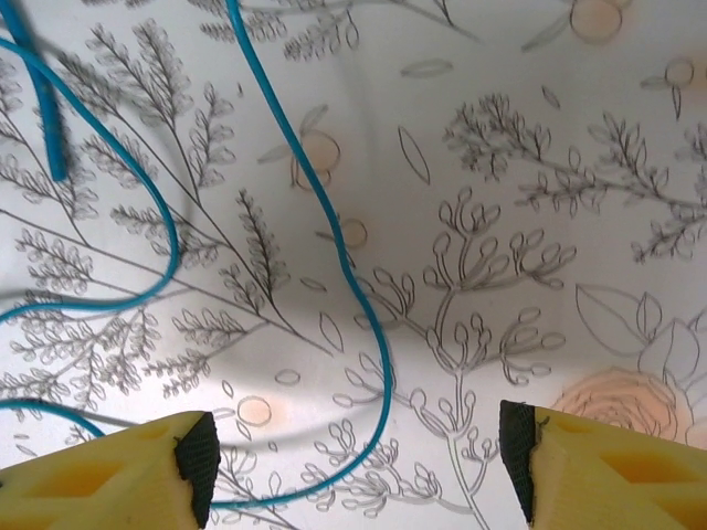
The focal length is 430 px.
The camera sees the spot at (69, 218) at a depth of 10.2 cm.
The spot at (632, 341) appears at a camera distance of 11.0 cm.
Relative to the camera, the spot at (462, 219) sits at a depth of 10.2 cm.
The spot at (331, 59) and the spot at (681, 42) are 7.6 cm apart.
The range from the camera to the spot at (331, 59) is 9.3 cm.
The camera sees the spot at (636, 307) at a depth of 10.7 cm.
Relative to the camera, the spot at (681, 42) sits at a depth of 9.2 cm.
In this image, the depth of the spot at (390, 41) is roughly 9.3 cm.
